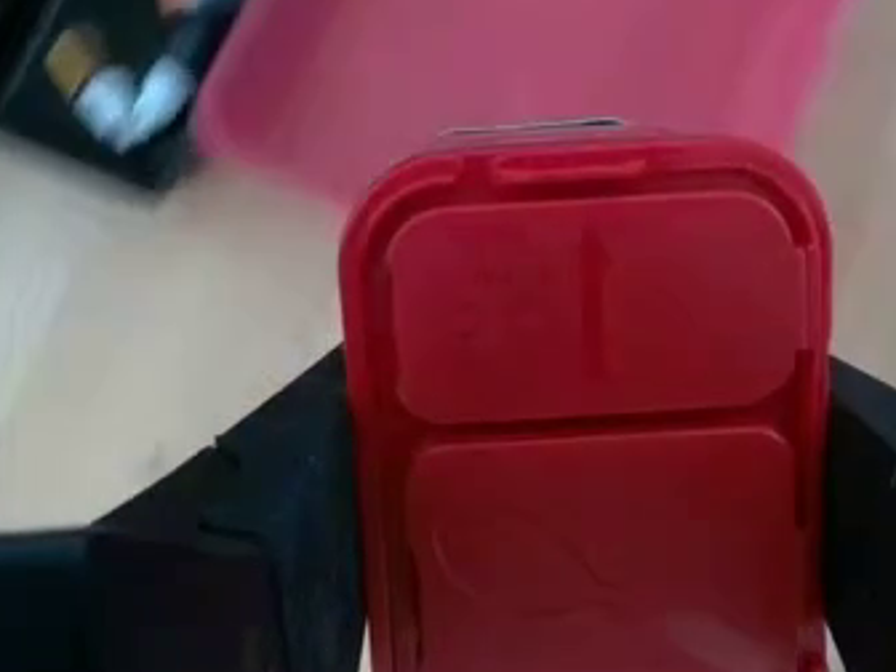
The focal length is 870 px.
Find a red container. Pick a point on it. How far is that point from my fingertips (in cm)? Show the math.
Where the fingertips would meet: pixel (583, 370), depth: about 11.0 cm
Red container: pixel (588, 268), depth: about 8.1 cm
Forward = object depth - fingertip depth = 8.1 - 11.0 = -2.9 cm
Right of the fingertips: about -0.2 cm
Down from the fingertips: about -1.4 cm
Straight-line distance = sqrt(forward^2 + right^2 + down^2) = sqrt((-2.9)^2 + (-0.2)^2 + (-1.4)^2) = 3.2 cm
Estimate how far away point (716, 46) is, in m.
0.364
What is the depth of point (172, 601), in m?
0.048
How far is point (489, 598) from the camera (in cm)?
8.5
